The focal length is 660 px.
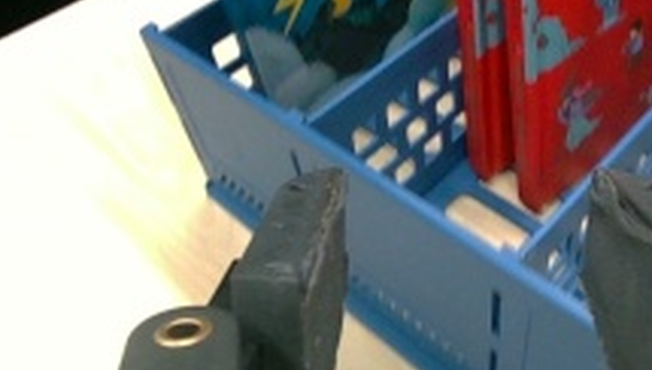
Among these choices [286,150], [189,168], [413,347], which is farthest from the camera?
[189,168]

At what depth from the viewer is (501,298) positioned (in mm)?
171

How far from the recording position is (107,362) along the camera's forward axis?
27.5 centimetres

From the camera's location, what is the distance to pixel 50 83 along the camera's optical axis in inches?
15.76

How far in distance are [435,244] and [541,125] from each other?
0.091m

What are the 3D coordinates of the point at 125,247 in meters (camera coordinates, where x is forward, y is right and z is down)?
(0.311, -0.089, 0.028)

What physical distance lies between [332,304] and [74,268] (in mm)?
253

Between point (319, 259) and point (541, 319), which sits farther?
point (541, 319)

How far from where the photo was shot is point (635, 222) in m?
0.079

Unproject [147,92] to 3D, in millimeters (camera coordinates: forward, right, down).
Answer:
(381, -98, -52)

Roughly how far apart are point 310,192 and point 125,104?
0.309 metres

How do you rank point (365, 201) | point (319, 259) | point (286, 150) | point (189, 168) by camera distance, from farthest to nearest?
point (189, 168) → point (286, 150) → point (365, 201) → point (319, 259)

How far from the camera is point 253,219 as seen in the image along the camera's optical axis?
29.8cm

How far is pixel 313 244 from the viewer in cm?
7.6

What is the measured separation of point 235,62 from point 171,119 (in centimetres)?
8.8

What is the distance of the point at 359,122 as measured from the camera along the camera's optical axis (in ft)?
0.762

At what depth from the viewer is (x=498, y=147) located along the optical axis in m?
0.282

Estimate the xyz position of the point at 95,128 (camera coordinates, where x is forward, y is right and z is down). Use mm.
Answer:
(367, -121, -30)

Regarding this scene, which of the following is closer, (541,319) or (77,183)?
(541,319)

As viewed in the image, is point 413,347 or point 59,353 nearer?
point 413,347

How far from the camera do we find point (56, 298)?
300 mm

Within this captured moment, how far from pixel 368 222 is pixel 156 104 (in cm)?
20.4
